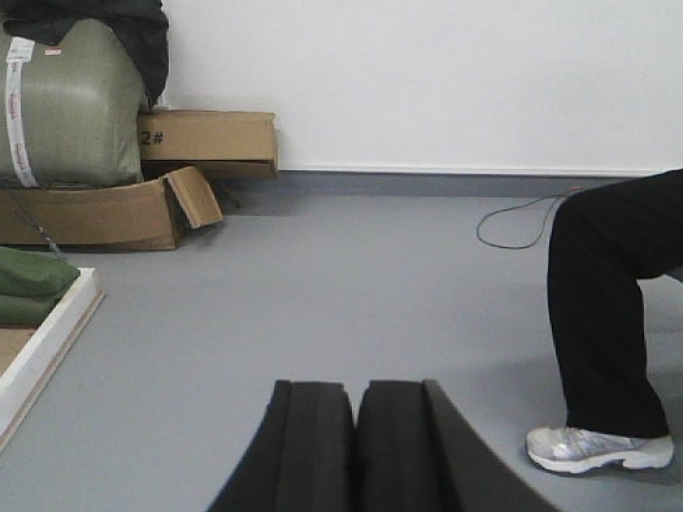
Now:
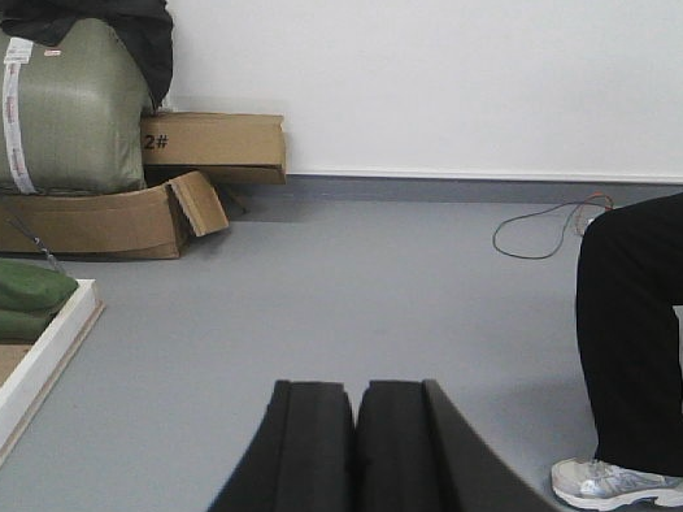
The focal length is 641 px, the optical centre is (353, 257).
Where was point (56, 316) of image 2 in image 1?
[59, 301]
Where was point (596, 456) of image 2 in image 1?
[568, 423]
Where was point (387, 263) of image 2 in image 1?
[375, 253]
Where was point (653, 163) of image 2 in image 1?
[630, 157]
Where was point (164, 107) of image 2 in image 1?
[160, 104]
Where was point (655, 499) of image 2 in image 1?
[622, 461]
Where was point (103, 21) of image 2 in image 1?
[101, 21]
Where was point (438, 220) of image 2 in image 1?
[424, 213]
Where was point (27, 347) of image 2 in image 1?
[32, 331]
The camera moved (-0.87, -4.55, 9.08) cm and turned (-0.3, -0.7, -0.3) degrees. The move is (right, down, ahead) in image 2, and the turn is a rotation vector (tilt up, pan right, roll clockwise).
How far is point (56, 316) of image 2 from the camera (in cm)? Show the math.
Match in image 1: (59, 301)
Lens distortion: small
With the camera's turn undone = (59, 301) rotated by (0.3, 0.7, 0.3) degrees = (68, 296)
Shift in y = 296 - 316 = -20 px
Pixels from centre = 296 - 257 = 39 px
Depth = (focal length * move down - pixels from centre * move ahead) / shift = (641 * (-4.55) - 39 * 9.08) / (-20) = (-2916.55 - 354.12) / (-20) = -3270.67 / (-20) = 163.5 cm
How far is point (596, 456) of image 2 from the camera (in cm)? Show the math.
Match in image 1: (568, 423)
Lens distortion: small
With the camera's turn undone = (568, 423) rotated by (0.3, 0.7, 0.3) degrees = (576, 421)
Shift in y = 421 - 456 = -35 px
Pixels from centre = 421 - 257 = 164 px
Depth = (focal length * move down - pixels from centre * move ahead) / shift = (641 * (-4.55) - 164 * 9.08) / (-35) = (-2916.55 - 1489.12) / (-35) = -4405.67 / (-35) = 125.9 cm
